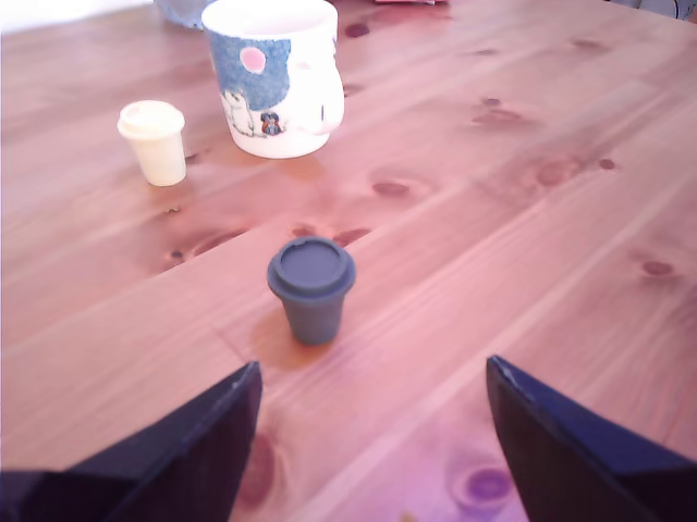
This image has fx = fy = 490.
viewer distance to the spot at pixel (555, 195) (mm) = 307
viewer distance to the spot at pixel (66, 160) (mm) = 328
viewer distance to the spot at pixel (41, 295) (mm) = 242
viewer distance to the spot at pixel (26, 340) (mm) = 222
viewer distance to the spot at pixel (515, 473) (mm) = 108
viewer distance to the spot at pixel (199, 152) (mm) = 338
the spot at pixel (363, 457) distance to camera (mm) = 185
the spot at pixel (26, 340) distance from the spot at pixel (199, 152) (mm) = 167
